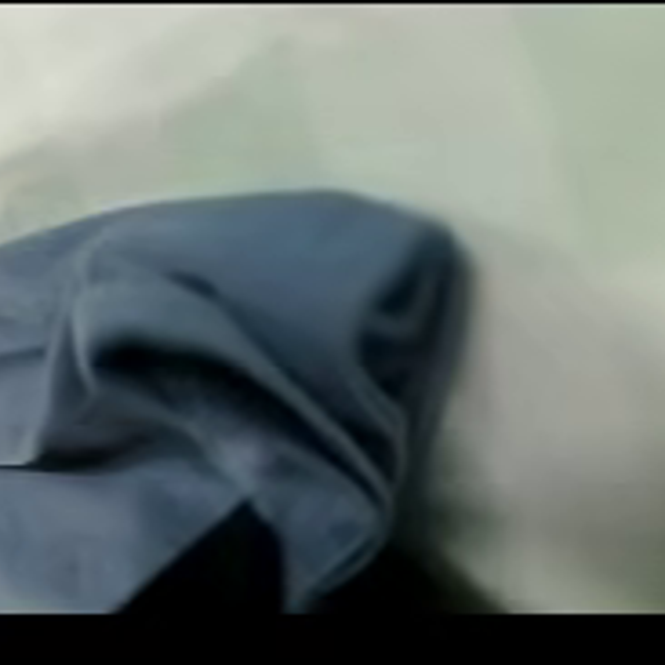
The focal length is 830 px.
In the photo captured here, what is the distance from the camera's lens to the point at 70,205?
0.198m

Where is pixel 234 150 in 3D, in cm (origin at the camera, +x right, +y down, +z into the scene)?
(-1.8, -3.4, 15.5)

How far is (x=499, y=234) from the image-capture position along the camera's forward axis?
0.124 metres

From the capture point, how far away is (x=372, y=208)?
0.140 meters

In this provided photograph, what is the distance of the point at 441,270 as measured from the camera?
13.4 centimetres

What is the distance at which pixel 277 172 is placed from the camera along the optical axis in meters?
0.150

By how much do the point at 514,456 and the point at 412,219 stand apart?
4.3 cm

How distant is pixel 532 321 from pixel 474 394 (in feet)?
0.061

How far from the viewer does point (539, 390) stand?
5.20 inches

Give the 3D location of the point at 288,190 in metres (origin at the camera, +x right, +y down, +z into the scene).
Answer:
(-0.008, -0.026, 0.152)

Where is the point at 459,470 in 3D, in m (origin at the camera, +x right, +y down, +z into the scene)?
(0.023, 0.025, 0.149)

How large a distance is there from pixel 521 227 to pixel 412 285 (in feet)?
0.068

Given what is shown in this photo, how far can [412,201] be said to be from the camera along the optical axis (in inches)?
5.23

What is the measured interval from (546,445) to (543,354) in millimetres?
16

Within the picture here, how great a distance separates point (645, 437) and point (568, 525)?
0.024 metres

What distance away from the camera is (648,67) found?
0.337ft

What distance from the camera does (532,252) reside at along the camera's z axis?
0.400ft
